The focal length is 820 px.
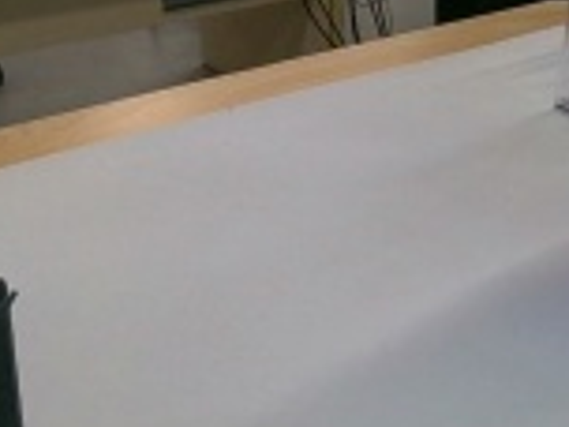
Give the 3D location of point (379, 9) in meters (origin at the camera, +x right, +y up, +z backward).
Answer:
(0.204, 0.433, -1.765)

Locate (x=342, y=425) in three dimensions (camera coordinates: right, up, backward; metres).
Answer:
(0.018, -0.065, -0.247)

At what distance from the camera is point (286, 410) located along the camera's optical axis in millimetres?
252

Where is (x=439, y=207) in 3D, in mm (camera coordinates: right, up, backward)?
(69, 2, -362)

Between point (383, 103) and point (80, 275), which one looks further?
point (383, 103)

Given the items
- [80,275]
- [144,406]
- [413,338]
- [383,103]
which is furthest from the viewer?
[383,103]

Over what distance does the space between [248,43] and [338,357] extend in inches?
70.24

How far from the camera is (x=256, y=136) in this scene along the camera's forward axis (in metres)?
0.427

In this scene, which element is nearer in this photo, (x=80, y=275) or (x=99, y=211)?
(x=80, y=275)

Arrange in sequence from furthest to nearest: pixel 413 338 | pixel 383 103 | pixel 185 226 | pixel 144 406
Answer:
pixel 383 103 > pixel 185 226 > pixel 413 338 > pixel 144 406

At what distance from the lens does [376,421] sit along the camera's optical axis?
0.247 meters

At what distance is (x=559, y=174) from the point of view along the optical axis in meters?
0.389

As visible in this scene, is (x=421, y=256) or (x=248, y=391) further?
(x=421, y=256)

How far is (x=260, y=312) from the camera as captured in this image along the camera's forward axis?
0.296m

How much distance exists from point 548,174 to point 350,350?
166 millimetres

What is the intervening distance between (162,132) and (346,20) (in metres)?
1.380

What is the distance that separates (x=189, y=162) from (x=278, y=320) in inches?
5.28

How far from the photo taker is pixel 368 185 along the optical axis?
381 mm

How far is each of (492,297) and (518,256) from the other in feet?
0.105

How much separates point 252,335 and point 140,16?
4.337ft

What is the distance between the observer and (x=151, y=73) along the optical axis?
7.059 ft

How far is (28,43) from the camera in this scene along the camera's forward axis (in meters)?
1.431

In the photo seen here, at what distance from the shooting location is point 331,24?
5.694 feet
